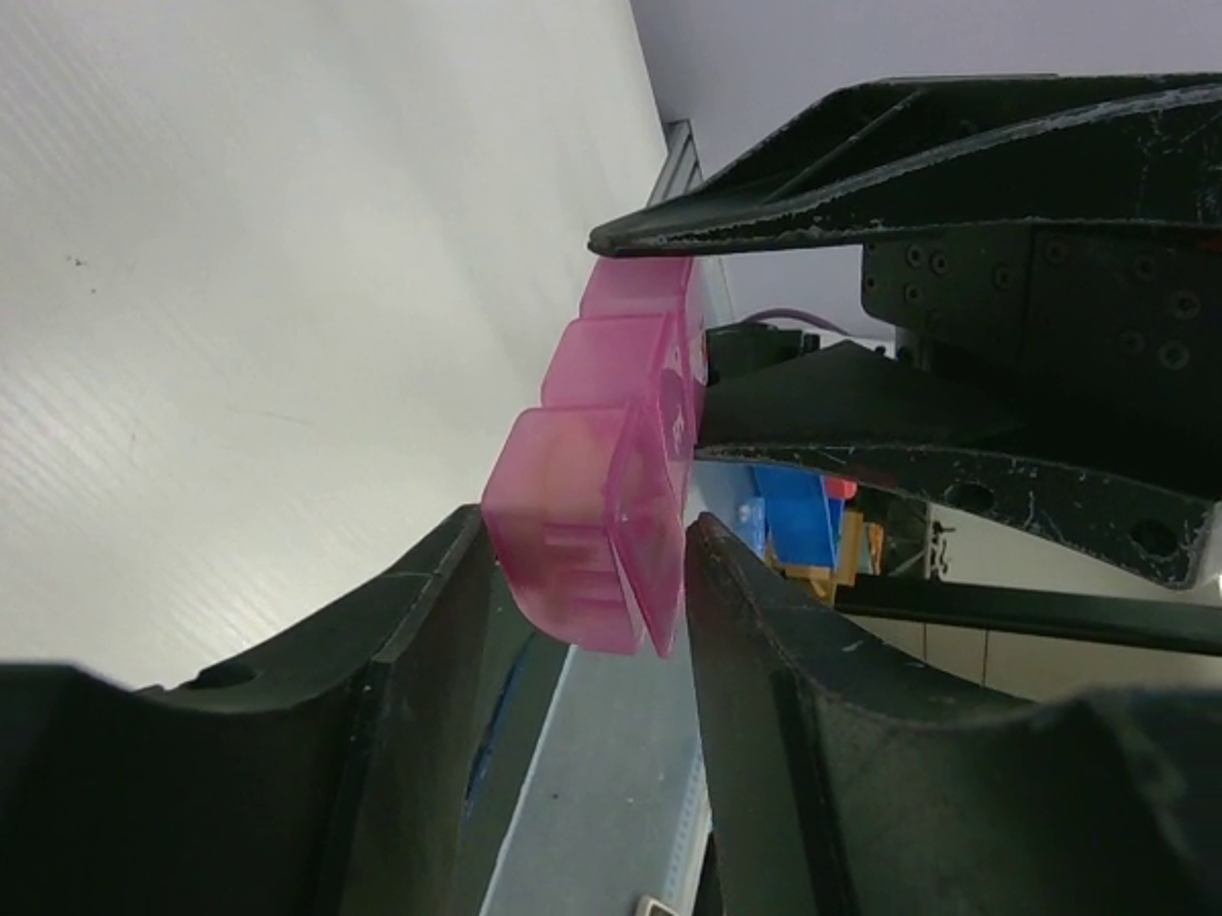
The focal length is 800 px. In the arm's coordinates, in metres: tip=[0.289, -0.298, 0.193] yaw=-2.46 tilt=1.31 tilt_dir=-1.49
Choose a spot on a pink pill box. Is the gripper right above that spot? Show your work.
Pink pill box: at (584, 498)
Going straight down, the gripper lands at: (38, 511)
Offset right in the picture ≈ -0.026 m (measured in the arm's xy plane; from this camera angle, the point appears right of the landing spot)
Offset up in the picture ≈ 0.007 m
Picture right, in the arm's axes = (cos(yaw), sin(yaw)) = (cos(-2.46), sin(-2.46)) = (-0.777, -0.630)
Picture up, in the arm's axes = (-sin(yaw), cos(yaw)) = (0.630, -0.777)
Move = offset right · picture right + offset up · picture up = -0.026 · (-0.777, -0.630) + 0.007 · (0.630, -0.777) = (0.025, 0.011) m
Target = tip + move = (0.289, -0.298) + (0.025, 0.011) = (0.314, -0.287) m
Length of the move = √(0.025² + 0.011²) = 0.027 m
Lined up (within 0.02 m)? 0.027 ≥ 0.02, so no
